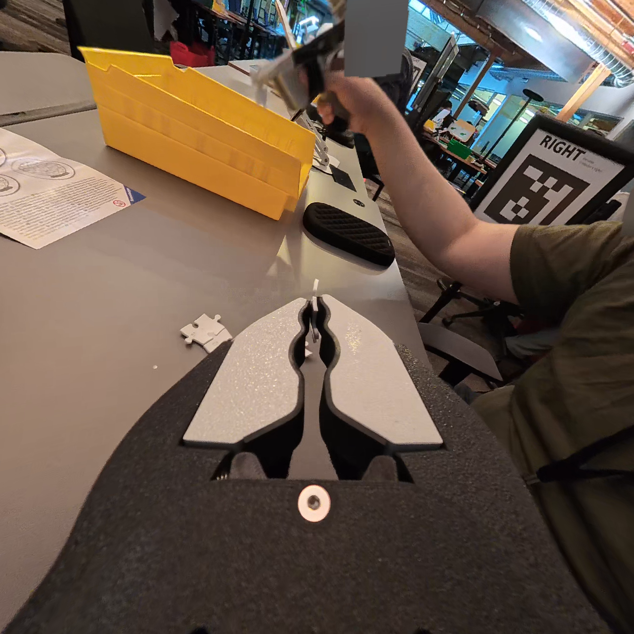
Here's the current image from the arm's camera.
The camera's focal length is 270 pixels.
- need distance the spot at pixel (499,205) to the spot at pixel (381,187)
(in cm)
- 134.5 cm.
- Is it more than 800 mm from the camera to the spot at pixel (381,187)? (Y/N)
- Y.
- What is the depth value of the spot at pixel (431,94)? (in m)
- 1.457 m.
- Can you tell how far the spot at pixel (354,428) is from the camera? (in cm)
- 6.7 cm.
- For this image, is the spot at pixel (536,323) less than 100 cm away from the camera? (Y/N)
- N.
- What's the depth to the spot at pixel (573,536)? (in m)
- 0.277 m.
